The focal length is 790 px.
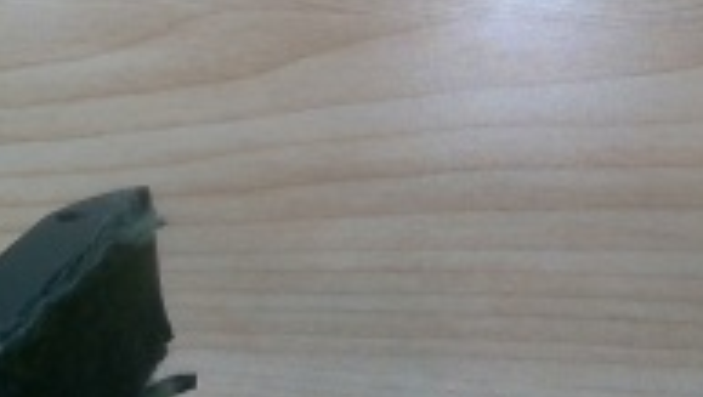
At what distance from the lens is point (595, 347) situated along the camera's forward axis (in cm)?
13.7

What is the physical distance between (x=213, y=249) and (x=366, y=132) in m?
0.041

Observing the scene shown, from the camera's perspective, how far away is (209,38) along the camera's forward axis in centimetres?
19.1

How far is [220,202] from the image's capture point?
16.2cm

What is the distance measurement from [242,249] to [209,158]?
0.082 ft

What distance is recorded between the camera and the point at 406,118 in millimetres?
172

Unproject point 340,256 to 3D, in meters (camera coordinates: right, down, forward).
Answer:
(-0.002, 0.011, 0.152)

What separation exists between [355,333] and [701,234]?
0.069 m

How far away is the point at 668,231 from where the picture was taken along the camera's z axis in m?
0.150

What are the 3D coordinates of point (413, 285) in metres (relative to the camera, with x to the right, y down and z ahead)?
(0.012, 0.016, 0.147)

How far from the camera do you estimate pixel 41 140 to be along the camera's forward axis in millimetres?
176

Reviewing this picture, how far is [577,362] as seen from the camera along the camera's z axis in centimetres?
13.5

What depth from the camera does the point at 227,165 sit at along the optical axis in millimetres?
168

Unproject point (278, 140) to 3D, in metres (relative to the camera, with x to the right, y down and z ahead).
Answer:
(-0.015, -0.013, 0.171)

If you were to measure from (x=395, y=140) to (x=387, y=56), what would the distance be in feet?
0.084

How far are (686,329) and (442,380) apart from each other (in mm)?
45

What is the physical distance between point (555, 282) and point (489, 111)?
4.4 cm

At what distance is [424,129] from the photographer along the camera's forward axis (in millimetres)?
170
